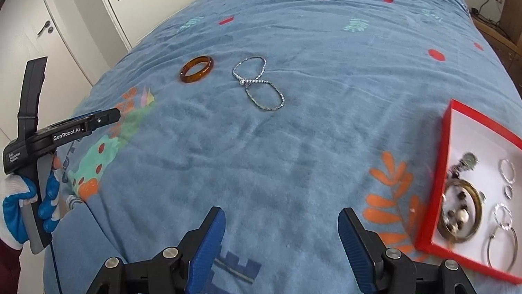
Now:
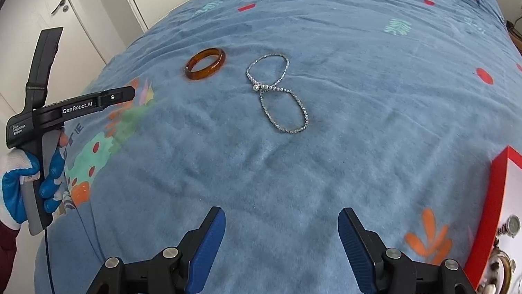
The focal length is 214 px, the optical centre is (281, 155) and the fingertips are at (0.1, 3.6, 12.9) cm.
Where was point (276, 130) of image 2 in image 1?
[261, 110]
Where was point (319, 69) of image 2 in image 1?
[290, 64]
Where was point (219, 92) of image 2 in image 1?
[212, 88]
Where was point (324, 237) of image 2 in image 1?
[305, 175]
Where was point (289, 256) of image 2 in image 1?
[279, 193]
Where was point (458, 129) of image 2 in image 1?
[408, 95]
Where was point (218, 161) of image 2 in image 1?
[217, 137]
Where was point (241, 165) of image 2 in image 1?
[235, 137]
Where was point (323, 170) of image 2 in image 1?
[299, 131]
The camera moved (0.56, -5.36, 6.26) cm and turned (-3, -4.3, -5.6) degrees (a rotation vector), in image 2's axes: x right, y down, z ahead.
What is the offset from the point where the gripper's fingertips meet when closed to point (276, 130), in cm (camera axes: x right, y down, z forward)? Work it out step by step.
Same point in image 1: (261, 110)
Lens distortion: small
Corrected for the turn = (261, 110) rotated by (3, 4.3, 5.6) degrees = (282, 97)
Shift in y = 97 - 130 = -33 px
Pixels from centre = 97 - 155 = -58 px
Depth = (focal length * move down - pixels from centre * move ahead) / shift = (214 * (-5.36) - (-58) * 6.26) / (-33) = (-1147.04 - (-363.08)) / (-33) = -783.96 / (-33) = 23.8 cm
Right of the camera = (x - centre x) * depth / focal length = (276 - 281) * 23.8 / 214 = -0.6 cm
Down from the camera = (y - centre y) * depth / focal length = (130 - 155) * 23.8 / 214 = -2.8 cm
From the fingertips = (right, down, depth) - fingertips = (-0.6, -2.8, 23.8) - (0.1, 3.6, 12.9) = (-0.7, -6.4, 10.9) cm
Is that point where the fingertips would close? no
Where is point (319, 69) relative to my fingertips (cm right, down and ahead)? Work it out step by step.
Same point in image 1: (290, 64)
Lens distortion: too large to triangulate
Estimated depth: about 26.5 cm
Right of the camera: about 5.0 cm
Down from the camera: about -11.4 cm
From the fingertips = (right, down, depth) - fingertips = (5.0, -11.4, 26.5) - (0.1, 3.6, 12.9) = (4.9, -15.0, 13.6) cm
Is that point where the fingertips would close? no
